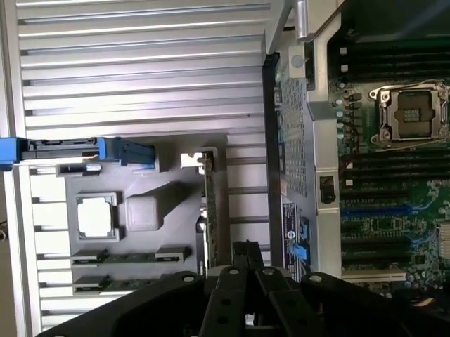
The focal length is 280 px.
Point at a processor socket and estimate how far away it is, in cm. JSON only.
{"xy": [411, 109], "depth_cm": 33.8}
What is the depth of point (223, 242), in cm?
36.5
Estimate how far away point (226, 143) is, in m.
0.364
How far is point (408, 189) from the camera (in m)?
0.343
